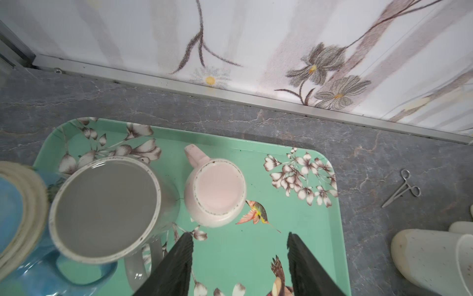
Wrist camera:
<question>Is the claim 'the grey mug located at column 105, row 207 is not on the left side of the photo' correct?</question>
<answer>no</answer>
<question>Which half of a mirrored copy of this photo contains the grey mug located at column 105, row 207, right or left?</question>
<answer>right</answer>
